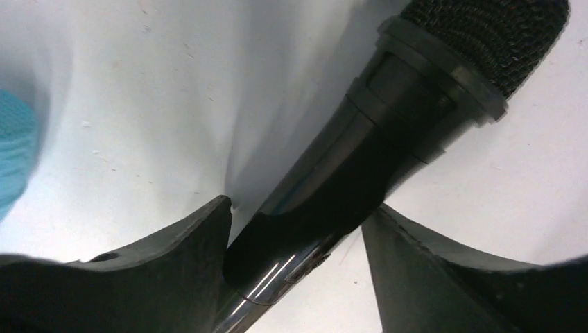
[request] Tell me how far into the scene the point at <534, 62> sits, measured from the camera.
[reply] 3.6in
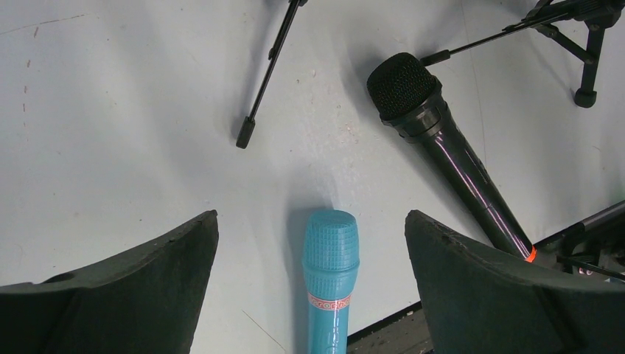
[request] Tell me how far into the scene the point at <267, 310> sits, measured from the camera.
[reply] 10.6in
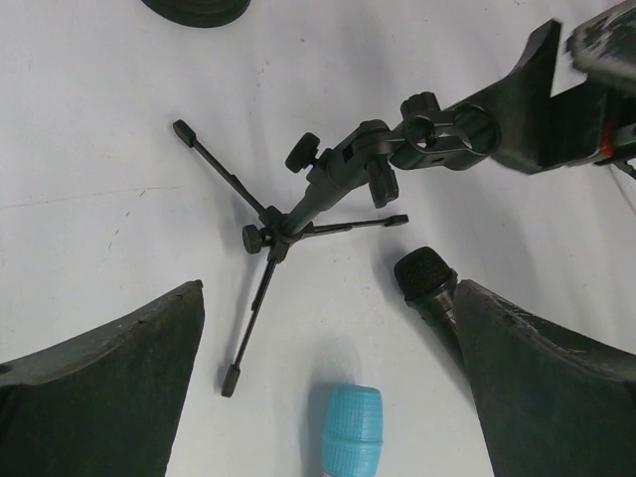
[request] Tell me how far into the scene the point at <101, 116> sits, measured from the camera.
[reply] 13.2in
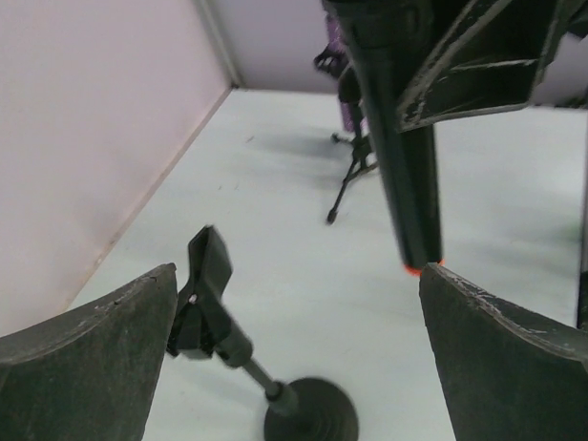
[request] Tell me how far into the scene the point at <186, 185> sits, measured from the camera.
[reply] 31.1in
